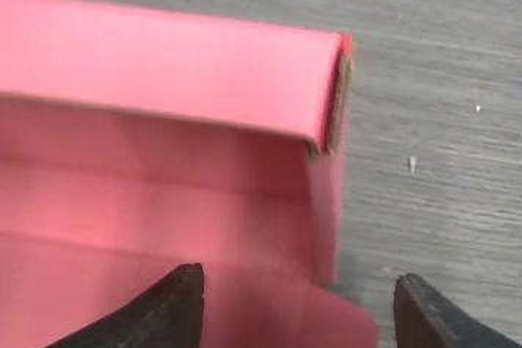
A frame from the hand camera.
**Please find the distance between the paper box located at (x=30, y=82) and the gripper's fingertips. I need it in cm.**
7.9

